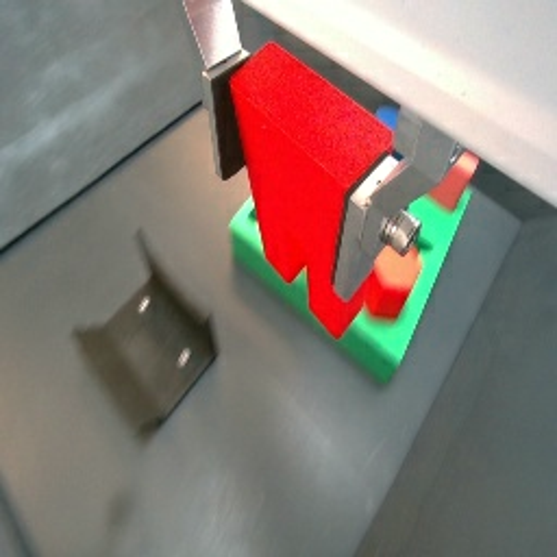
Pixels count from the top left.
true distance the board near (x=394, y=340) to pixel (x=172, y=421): 248 mm
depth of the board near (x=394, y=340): 361 mm
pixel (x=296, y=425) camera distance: 370 mm
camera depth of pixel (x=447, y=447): 336 mm
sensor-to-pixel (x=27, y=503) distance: 330 mm
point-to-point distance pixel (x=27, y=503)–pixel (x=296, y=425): 274 mm
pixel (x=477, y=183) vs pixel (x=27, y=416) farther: pixel (x=477, y=183)
